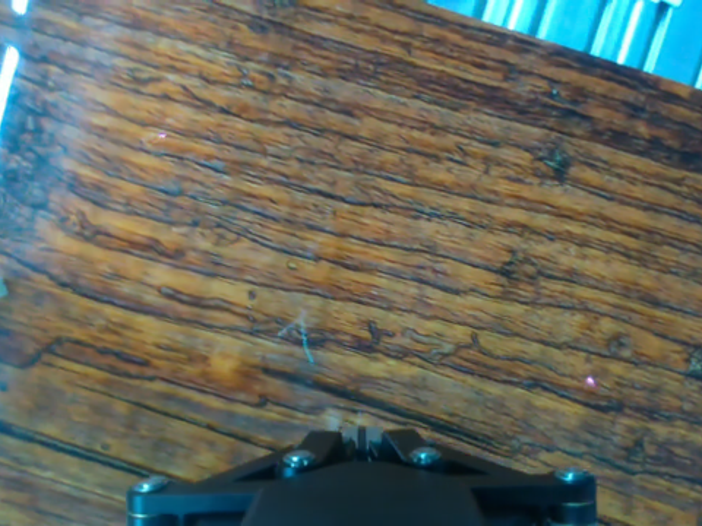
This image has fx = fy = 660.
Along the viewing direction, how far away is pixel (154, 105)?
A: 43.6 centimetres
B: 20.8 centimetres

A: 43.6 centimetres

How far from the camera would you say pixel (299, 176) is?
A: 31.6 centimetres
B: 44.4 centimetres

B: 44.4 centimetres

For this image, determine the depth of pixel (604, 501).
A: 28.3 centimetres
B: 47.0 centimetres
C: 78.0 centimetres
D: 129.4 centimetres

B: 47.0 centimetres

